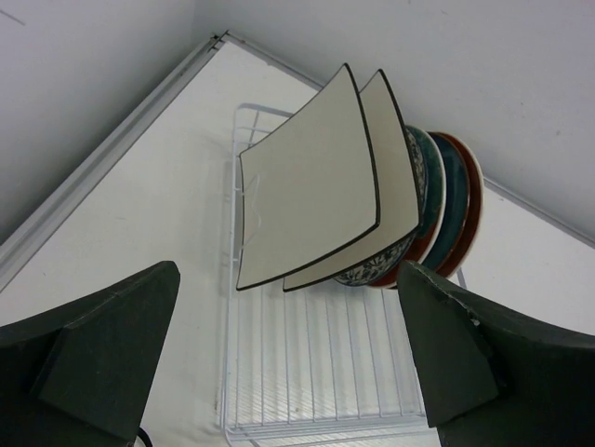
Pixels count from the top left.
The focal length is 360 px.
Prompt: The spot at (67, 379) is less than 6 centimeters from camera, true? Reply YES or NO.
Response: NO

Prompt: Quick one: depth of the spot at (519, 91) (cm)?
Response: 66.1 centimeters

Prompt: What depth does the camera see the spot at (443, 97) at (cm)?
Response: 71.7 centimeters

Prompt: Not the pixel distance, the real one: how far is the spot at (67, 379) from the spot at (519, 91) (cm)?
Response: 79.1 centimeters

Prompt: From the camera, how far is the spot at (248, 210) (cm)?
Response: 48.1 centimeters

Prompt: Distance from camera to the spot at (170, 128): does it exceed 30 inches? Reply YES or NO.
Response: NO

